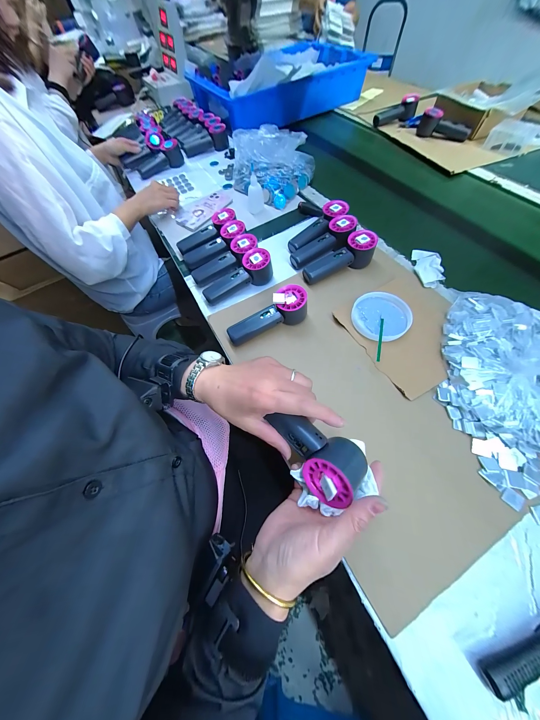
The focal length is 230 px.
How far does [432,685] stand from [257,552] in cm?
21.5

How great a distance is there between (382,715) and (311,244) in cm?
126.3

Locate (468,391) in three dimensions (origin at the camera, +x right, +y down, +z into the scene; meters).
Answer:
(0.291, 0.047, 0.334)

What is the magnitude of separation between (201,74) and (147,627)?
148.6 centimetres

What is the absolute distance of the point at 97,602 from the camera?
0.452ft

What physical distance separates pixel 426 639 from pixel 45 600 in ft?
1.157

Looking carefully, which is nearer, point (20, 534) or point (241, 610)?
point (20, 534)

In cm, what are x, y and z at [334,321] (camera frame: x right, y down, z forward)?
(12.2, -7.3, 43.0)

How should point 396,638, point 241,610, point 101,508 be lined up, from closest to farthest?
point 101,508, point 241,610, point 396,638

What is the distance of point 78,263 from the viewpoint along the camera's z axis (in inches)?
20.28

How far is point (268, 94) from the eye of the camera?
0.794m

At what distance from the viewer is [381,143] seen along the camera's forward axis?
79.5 centimetres

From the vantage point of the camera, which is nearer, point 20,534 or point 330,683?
point 20,534

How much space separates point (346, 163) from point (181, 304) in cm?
78.3

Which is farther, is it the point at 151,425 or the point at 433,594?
the point at 433,594

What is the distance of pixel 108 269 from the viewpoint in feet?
1.805

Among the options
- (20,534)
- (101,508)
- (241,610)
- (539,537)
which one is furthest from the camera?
(539,537)

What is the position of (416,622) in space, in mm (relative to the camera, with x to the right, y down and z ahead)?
(160, 286, 248)

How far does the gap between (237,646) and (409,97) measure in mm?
1394

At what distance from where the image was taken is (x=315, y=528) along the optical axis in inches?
8.50

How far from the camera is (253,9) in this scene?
1.130 m

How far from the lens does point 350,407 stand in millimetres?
364

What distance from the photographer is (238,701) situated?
0.616ft
